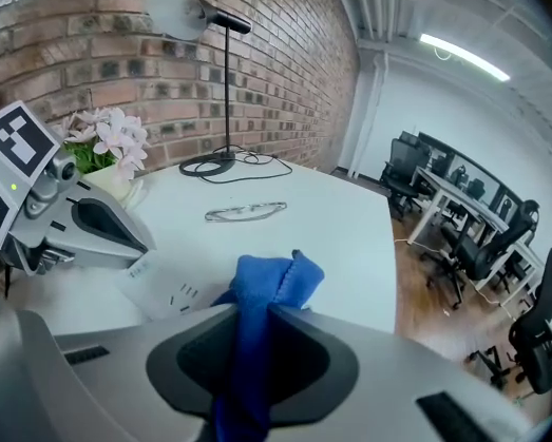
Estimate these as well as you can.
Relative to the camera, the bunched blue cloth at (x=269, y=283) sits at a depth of 0.106 m.
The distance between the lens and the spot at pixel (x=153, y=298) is 0.100 m.
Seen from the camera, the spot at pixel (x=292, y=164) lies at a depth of 0.578 m.
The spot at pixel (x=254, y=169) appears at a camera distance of 0.474 m.
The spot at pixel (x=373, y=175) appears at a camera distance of 3.132 m.
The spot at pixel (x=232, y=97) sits 0.505 m from the camera.
